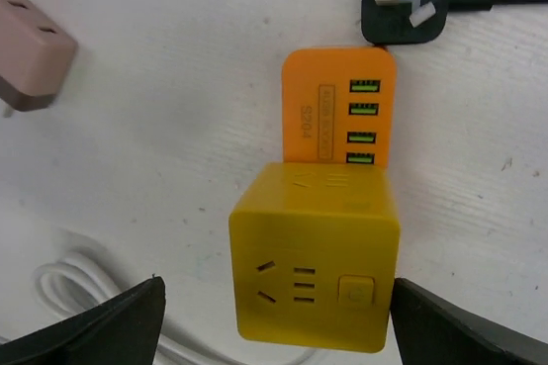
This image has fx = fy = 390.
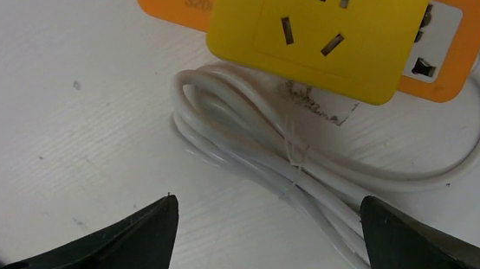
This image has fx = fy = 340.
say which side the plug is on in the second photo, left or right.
right
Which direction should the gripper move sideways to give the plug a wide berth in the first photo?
right
